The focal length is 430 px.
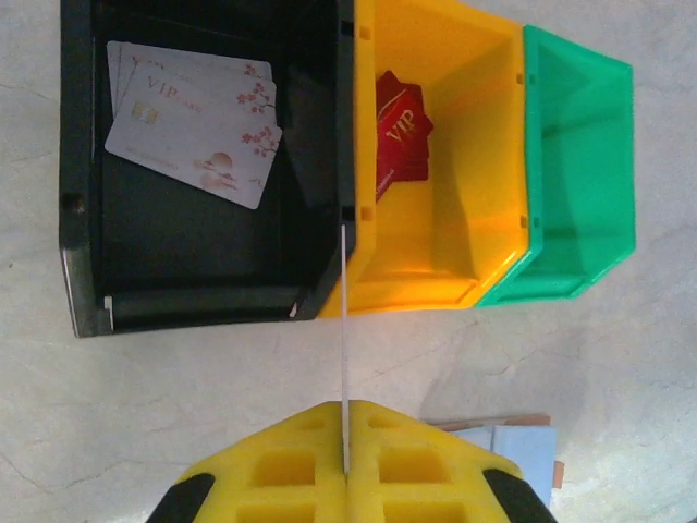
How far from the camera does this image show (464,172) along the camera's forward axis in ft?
0.966

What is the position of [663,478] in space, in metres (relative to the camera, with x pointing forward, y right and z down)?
(0.487, 0.369, 0.248)

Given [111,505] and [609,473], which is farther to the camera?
[609,473]

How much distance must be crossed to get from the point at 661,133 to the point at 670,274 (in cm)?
16.3

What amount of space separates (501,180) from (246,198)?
15.9 cm

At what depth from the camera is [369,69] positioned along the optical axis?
0.208 meters

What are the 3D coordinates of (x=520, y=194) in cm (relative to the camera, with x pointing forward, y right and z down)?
(26.0, 10.9, -4.2)

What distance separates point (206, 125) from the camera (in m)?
0.242

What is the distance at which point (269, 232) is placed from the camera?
0.263 m

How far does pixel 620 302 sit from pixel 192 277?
0.431 metres

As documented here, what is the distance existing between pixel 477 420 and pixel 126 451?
26.0cm

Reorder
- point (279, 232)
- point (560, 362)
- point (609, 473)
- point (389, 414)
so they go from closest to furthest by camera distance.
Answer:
point (389, 414)
point (279, 232)
point (560, 362)
point (609, 473)

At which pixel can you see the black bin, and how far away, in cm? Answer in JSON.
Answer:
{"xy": [83, 163], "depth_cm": 15.3}

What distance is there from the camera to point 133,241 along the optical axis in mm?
227

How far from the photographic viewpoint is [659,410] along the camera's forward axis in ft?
1.585

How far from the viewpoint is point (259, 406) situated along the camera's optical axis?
0.264 meters

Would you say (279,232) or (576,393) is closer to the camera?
(279,232)

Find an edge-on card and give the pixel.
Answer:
(344, 327)

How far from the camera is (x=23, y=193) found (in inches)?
8.20
